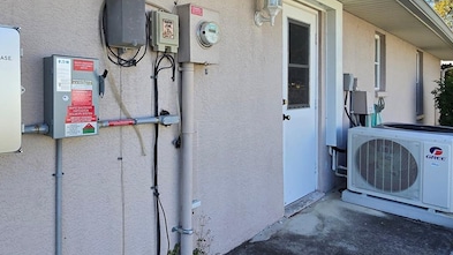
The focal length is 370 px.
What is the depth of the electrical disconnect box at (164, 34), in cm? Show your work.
Endpoints: (164, 11), (164, 52)
Actual size ~ 24.7 cm
Apparent size = 52 - 11 = 41 px
Distance from the camera = focal length * actual size / apparent size = 370 * 24.7 / 41 = 222.9 cm
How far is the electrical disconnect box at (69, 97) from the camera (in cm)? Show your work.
Endpoints: (72, 56), (72, 137)
Actual size ~ 37.9 cm
Apparent size = 137 - 56 = 81 px
Distance from the camera = focal length * actual size / apparent size = 370 * 37.9 / 81 = 173.1 cm
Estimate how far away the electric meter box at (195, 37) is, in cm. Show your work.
Endpoints: (197, 4), (197, 64)
Actual size ~ 38.1 cm
Apparent size = 64 - 4 = 60 px
Distance from the camera = focal length * actual size / apparent size = 370 * 38.1 / 60 = 234.9 cm
